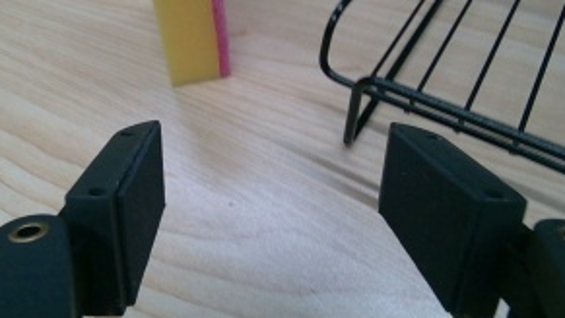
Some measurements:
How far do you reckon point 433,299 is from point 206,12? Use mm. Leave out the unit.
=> 140
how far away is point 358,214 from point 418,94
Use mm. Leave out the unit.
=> 53
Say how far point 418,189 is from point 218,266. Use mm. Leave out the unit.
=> 89
